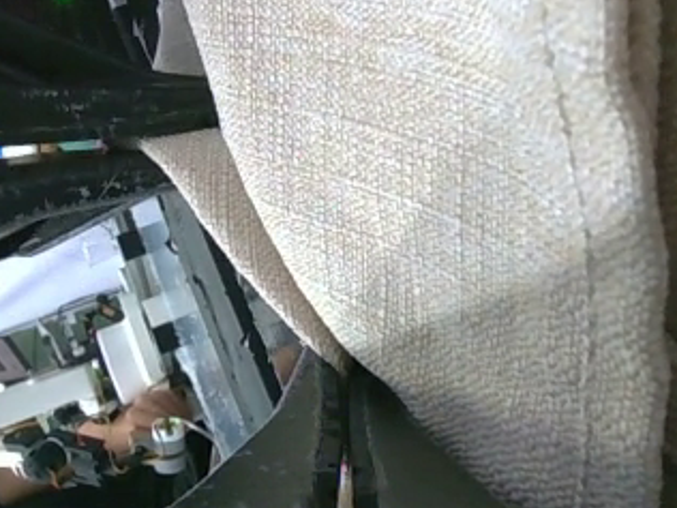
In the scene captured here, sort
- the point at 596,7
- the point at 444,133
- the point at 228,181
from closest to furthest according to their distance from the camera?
the point at 596,7 < the point at 444,133 < the point at 228,181

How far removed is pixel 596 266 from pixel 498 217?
0.01m

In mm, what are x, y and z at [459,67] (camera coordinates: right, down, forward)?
(13, -21, 93)

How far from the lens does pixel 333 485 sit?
3.51 inches

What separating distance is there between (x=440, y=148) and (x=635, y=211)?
29 mm

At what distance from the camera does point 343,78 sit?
0.11 meters

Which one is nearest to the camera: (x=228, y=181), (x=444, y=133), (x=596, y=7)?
(x=596, y=7)

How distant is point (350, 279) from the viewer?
12.1 centimetres

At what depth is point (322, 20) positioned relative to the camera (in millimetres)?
112

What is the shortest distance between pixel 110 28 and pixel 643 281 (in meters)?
0.39

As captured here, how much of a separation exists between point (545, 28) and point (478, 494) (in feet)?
0.15

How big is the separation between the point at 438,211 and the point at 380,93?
17 mm

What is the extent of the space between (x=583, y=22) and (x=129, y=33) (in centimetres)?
35.5

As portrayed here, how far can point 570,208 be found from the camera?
0.08 m

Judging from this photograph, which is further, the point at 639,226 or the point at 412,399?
the point at 412,399

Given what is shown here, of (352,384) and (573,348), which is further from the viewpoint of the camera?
(352,384)

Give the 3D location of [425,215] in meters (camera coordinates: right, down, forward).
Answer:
(0.011, -0.005, 0.105)

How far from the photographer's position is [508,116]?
8.8cm

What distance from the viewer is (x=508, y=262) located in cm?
9.4

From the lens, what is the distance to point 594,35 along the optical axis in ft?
0.24

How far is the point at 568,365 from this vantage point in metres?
0.09

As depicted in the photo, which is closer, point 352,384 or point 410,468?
point 410,468

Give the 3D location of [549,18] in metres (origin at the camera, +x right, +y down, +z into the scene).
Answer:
(0.020, -0.022, 0.078)
